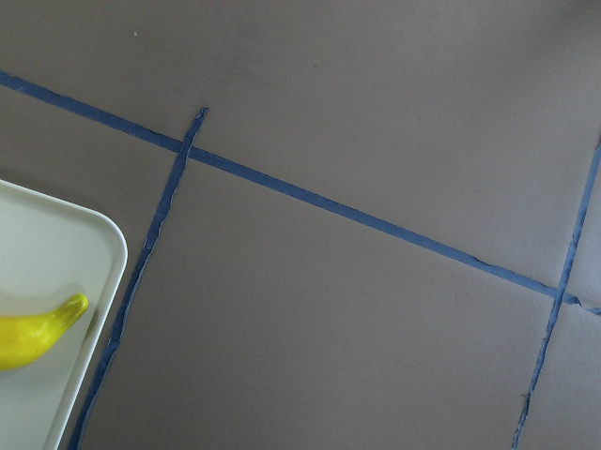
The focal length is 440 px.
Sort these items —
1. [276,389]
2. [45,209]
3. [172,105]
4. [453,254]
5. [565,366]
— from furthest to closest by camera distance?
[565,366] > [453,254] > [276,389] > [172,105] > [45,209]

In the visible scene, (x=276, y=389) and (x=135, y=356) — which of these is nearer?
(x=135, y=356)

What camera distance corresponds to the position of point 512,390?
0.439m

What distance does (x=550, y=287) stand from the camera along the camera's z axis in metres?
0.452

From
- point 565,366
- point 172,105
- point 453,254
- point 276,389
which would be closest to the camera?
point 172,105

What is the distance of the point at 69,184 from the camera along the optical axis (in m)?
0.332

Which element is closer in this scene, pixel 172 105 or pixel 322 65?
pixel 172 105

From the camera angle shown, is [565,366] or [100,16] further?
[565,366]

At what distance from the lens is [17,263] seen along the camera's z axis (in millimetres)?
321

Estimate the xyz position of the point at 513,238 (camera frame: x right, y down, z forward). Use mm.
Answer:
(213, 11, 439)

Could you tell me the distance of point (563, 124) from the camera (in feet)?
1.494

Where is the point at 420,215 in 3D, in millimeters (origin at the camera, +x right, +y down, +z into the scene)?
(112, -12, 411)

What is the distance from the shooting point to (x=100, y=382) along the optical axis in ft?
1.112

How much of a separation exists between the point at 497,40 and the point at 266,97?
0.245m

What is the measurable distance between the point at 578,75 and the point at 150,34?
0.429m

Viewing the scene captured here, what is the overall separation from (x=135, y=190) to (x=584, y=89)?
0.463 m

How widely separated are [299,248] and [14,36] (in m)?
0.272

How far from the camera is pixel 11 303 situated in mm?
321

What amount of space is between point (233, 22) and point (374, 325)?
29.1 cm

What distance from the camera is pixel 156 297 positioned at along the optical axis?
13.74 inches

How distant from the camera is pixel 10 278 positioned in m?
0.320

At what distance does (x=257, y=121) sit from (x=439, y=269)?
0.715ft

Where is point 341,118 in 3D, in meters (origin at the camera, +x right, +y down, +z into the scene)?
(0.036, -0.097, 0.390)
